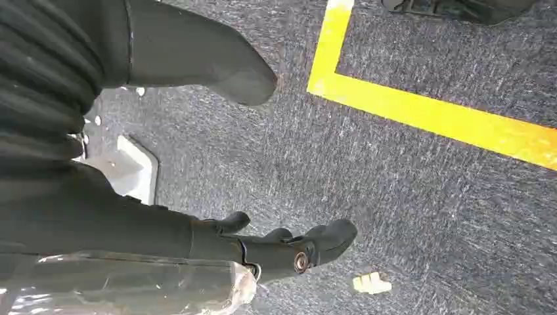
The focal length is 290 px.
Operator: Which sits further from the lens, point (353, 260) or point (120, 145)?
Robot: Point (120, 145).
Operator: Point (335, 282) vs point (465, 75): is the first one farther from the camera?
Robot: Yes.
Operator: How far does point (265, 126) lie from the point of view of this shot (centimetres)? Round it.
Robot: Roughly 79 cm.
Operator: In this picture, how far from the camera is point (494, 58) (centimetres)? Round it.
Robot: Roughly 48 cm.
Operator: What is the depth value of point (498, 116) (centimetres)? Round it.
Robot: Roughly 49 cm.
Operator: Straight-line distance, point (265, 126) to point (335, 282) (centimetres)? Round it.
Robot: Roughly 46 cm.
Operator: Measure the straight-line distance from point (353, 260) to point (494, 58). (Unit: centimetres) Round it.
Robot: Roughly 51 cm.
